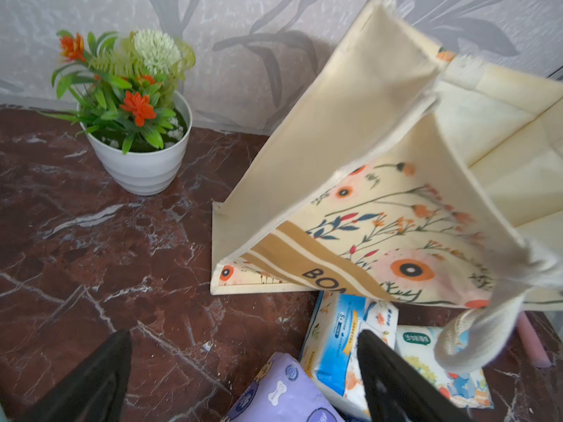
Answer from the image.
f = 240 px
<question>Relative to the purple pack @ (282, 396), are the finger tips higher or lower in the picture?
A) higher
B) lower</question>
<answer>A) higher</answer>
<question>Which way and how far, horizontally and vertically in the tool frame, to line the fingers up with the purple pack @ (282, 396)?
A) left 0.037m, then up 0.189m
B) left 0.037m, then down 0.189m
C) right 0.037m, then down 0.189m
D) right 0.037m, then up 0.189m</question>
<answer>C) right 0.037m, then down 0.189m</answer>
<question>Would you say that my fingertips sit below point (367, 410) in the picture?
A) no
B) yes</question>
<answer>A) no</answer>
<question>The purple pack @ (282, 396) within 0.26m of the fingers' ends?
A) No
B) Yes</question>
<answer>B) Yes</answer>
